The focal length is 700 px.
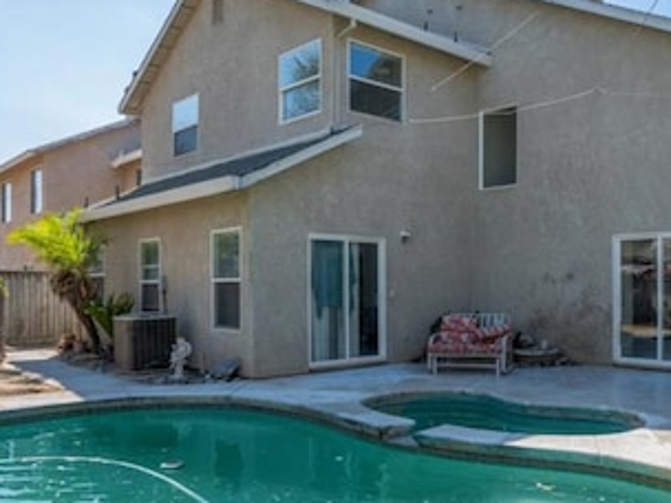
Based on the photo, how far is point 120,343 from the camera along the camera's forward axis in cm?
1360

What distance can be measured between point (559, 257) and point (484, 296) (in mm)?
1942

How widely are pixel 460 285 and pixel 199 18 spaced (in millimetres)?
8436

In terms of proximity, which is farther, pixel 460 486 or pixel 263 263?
pixel 263 263

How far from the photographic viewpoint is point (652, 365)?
11458 millimetres

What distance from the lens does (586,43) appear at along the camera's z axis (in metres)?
12.8

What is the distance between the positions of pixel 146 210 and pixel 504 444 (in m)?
10.4

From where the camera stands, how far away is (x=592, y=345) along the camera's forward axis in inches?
486

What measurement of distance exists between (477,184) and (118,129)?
1456 centimetres

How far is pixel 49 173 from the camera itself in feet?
80.9

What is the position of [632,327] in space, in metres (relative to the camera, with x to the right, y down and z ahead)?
(5.36, 1.36, 11.87)

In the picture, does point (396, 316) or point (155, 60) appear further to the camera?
point (155, 60)

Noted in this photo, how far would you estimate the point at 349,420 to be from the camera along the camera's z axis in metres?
8.60

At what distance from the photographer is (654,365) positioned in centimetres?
1143

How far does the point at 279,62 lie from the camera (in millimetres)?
14442

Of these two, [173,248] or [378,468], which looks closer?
[378,468]

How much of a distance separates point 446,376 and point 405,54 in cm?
633

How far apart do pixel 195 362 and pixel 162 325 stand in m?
0.96

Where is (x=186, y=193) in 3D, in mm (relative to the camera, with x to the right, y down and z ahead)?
(-2439, -946, 12572)

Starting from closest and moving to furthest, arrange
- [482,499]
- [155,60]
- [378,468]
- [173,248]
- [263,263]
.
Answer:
[482,499] → [378,468] → [263,263] → [173,248] → [155,60]

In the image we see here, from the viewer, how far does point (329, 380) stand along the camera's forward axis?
11.4 metres

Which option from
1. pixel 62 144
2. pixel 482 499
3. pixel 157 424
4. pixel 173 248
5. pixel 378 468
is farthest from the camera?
pixel 62 144

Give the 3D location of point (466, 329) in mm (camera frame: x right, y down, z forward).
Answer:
(2394, 1422, 12375)
